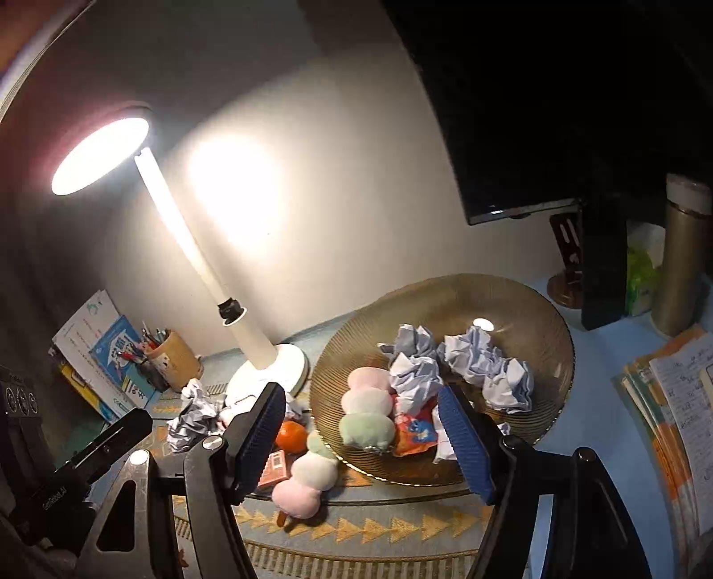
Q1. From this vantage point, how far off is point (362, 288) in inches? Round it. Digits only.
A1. 17

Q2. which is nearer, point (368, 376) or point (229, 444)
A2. point (229, 444)

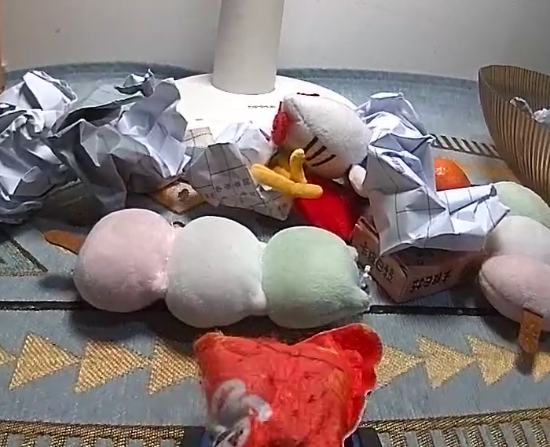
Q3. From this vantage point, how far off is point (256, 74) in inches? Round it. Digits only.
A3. 14

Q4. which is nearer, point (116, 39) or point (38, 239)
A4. point (38, 239)

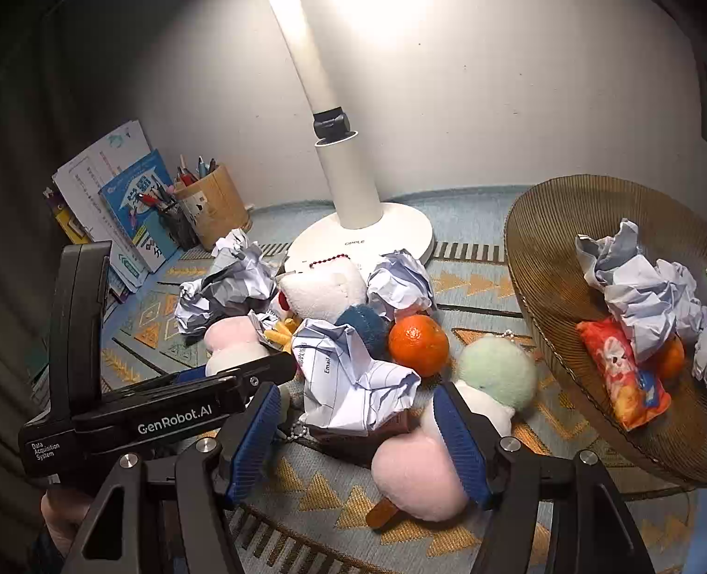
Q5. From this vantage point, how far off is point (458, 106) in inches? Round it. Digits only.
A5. 10

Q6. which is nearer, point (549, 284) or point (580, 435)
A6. point (580, 435)

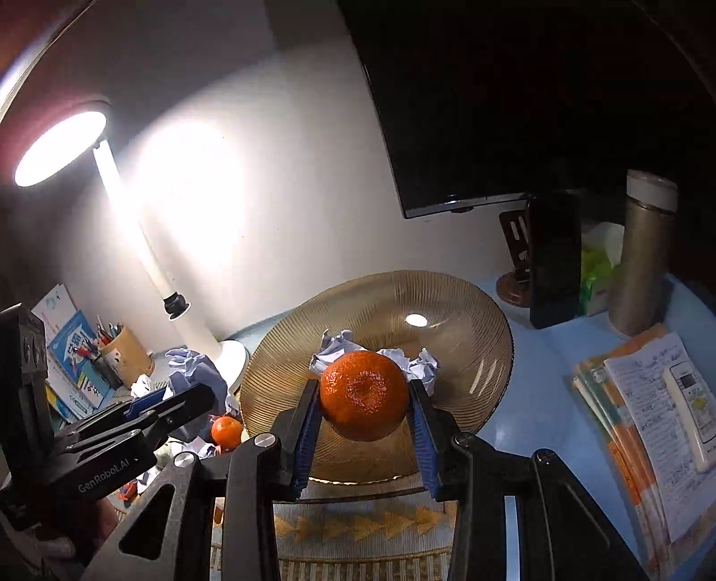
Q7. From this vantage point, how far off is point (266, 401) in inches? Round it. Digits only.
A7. 10

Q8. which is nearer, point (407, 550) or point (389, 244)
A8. point (407, 550)

